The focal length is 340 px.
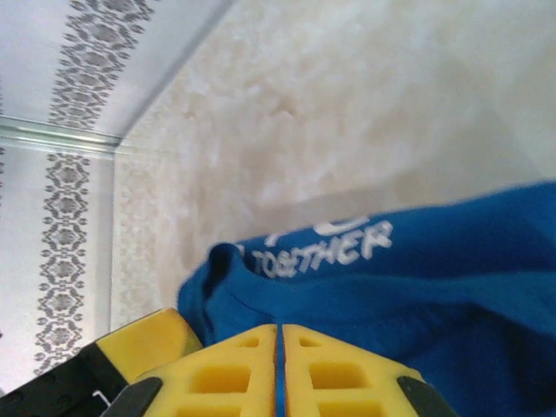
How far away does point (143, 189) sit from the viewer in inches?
18.37

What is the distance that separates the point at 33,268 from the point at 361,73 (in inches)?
26.18

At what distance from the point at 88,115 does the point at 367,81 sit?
568 mm

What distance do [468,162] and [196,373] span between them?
0.116m

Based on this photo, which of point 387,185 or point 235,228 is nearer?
point 387,185

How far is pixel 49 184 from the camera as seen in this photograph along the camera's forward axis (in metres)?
0.630

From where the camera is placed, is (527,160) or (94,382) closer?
(527,160)

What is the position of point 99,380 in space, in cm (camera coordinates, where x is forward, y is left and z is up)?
(19.2, 10.1, -9.5)

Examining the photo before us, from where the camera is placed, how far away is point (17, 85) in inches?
19.05

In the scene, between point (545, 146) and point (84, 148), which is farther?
point (84, 148)

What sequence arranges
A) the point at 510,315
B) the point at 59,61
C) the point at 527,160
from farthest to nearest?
the point at 59,61 → the point at 527,160 → the point at 510,315

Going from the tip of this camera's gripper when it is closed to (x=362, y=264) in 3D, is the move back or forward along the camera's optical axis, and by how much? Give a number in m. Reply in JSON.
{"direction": "forward", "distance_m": 0.028}

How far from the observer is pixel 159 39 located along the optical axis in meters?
0.392

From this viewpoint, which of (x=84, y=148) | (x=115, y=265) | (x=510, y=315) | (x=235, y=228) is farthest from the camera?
(x=84, y=148)

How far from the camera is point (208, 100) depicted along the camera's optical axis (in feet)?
1.021

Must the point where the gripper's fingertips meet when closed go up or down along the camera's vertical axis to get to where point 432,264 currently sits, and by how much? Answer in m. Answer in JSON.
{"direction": "up", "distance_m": 0.019}

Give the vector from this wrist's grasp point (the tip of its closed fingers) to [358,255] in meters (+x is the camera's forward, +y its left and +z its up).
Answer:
(0.031, -0.028, 0.019)

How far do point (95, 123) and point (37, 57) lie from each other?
0.649 ft

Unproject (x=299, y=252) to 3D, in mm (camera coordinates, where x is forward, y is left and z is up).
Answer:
(156, -10, -18)

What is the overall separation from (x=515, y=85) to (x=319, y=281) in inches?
3.75

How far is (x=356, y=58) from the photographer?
0.171 meters

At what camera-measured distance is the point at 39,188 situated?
0.620 meters

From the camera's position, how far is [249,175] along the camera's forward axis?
247mm

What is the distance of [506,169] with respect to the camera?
115mm

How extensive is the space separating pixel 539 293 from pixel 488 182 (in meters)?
0.046

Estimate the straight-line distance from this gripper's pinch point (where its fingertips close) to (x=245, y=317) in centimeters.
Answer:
6.5

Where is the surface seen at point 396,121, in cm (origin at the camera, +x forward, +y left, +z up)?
(15.1, -5.2, 4.0)
